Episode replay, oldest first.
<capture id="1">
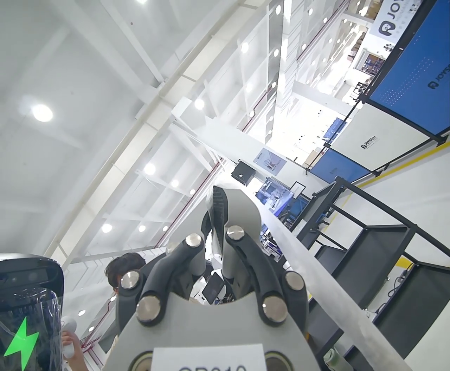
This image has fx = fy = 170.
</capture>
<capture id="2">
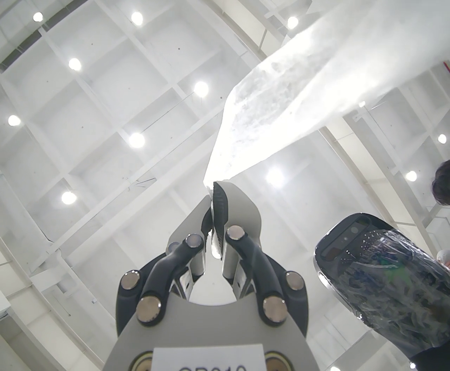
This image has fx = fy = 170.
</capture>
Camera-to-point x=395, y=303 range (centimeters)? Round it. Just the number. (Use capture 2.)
21
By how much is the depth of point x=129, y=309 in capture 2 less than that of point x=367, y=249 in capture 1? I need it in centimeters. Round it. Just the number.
77
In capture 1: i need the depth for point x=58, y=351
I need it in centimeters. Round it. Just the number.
21
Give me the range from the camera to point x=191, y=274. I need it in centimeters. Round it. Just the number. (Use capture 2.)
8
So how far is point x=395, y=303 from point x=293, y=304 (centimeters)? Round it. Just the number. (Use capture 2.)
29
